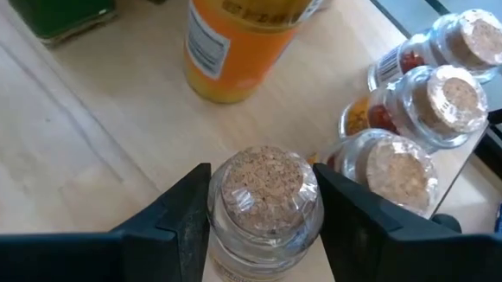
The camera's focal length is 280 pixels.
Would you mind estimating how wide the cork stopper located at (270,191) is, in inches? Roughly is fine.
Around 1 inch.
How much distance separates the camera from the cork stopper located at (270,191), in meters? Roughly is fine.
Around 0.09 meters.
